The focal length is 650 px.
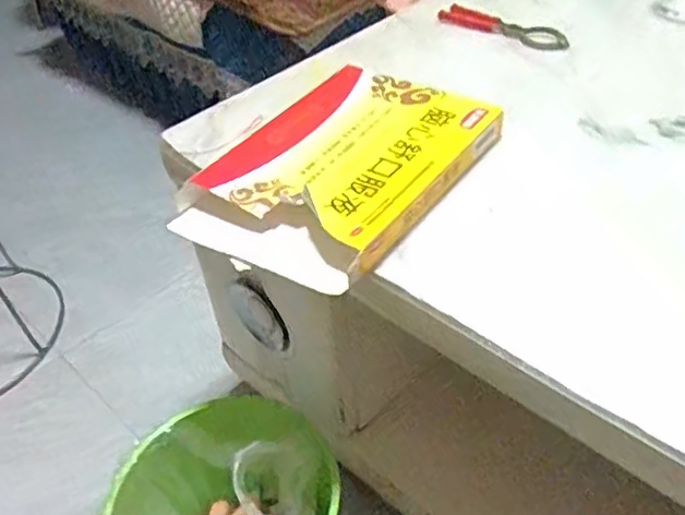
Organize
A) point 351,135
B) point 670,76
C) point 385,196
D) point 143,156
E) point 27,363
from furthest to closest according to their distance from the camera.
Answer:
point 143,156 > point 27,363 > point 670,76 > point 351,135 > point 385,196

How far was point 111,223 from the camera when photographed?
57.14 inches

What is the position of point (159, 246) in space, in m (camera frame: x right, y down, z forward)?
(-0.416, -0.026, 1.479)

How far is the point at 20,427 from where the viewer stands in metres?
0.952

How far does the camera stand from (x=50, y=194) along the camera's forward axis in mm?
1400

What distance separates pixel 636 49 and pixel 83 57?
1.422m

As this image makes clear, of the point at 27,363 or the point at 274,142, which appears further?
the point at 27,363

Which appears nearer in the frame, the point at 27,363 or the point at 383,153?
the point at 383,153

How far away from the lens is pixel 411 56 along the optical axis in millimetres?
768

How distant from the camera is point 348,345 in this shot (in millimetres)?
739

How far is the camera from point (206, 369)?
3.205ft

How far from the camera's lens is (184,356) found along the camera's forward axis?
1.003 m

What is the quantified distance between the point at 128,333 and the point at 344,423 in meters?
0.455

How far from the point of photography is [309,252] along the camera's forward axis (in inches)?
19.94

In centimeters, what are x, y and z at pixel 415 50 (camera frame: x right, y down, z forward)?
(8.7, -24.7, 77.6)

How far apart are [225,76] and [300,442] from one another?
2.660 feet

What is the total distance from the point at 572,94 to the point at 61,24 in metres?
1.453

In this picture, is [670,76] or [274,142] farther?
[670,76]

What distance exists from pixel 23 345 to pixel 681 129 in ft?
3.190

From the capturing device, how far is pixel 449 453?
2.388ft

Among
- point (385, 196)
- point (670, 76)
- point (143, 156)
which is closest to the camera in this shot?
point (385, 196)

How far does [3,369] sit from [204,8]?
0.704 meters

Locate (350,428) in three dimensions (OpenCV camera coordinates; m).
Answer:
(0.010, 0.200, 0.762)
